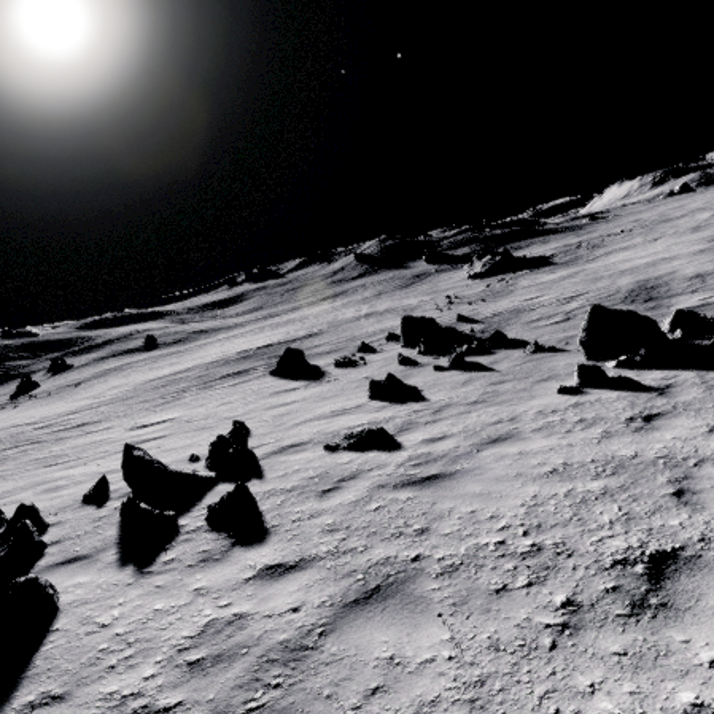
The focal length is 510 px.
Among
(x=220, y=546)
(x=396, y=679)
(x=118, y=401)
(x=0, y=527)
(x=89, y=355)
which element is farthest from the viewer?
(x=89, y=355)

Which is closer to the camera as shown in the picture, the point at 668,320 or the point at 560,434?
the point at 560,434

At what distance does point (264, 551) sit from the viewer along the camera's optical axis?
5342 millimetres

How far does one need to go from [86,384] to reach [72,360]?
29.9 meters

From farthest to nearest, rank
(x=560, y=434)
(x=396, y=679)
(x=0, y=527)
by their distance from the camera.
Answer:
(x=0, y=527) → (x=560, y=434) → (x=396, y=679)

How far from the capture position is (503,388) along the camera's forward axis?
1127cm

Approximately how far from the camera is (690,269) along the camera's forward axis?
23.0 metres

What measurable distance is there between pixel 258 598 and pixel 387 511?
183 centimetres

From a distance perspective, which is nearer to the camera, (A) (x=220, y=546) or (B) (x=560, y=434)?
(A) (x=220, y=546)

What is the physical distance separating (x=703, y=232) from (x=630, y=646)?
42.3 m

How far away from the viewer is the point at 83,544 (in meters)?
6.66

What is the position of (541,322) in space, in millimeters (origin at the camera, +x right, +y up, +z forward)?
(7335, 1335, 19768)

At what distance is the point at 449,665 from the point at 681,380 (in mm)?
7951

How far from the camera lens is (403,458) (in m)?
7.65

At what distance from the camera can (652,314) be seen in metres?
16.1

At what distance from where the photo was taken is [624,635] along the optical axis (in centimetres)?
308

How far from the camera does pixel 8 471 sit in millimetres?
14354

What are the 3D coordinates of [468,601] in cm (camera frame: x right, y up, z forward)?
(85, -186, 376)

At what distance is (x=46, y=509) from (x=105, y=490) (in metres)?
0.95

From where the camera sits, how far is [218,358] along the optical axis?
35607 mm

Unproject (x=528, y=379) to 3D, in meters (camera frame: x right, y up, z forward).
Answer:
(4.06, -0.55, 11.71)

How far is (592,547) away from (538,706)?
179 cm
